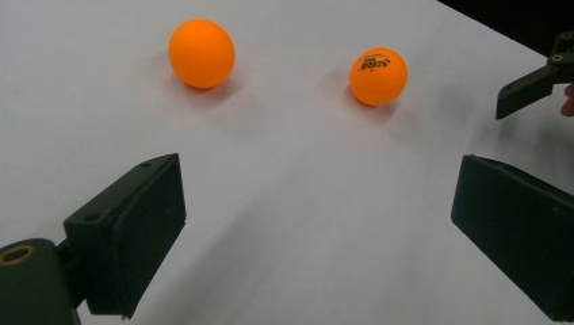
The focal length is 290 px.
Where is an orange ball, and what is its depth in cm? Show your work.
Position in the image: (199, 50)
Endpoints: (178, 76), (224, 30)
Size in the image = sqrt((224 - 178)^2 + (76 - 30)^2) = 65 px
Actual size ≈ 3.9 cm
Depth = focal length * actual size / size in the image = 290 * 3.9 / 65 = 17.4 cm
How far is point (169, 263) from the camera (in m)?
0.131
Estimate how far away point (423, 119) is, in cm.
23.0
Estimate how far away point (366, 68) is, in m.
0.198
